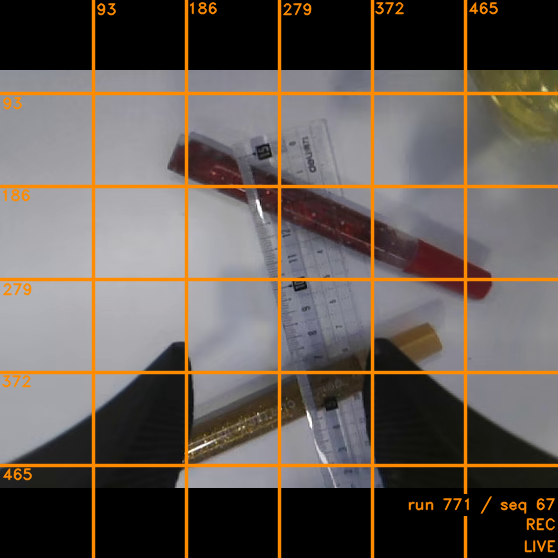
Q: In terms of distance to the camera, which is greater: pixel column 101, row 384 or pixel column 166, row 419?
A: pixel column 101, row 384
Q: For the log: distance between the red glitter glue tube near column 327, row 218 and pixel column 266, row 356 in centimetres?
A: 6
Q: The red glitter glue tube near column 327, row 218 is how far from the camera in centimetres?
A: 16
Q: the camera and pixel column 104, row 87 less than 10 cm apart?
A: no
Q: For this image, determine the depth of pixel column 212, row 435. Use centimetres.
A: 17
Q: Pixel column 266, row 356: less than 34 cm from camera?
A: yes
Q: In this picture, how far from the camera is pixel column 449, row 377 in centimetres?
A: 18
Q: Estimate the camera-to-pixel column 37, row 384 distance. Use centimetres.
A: 18
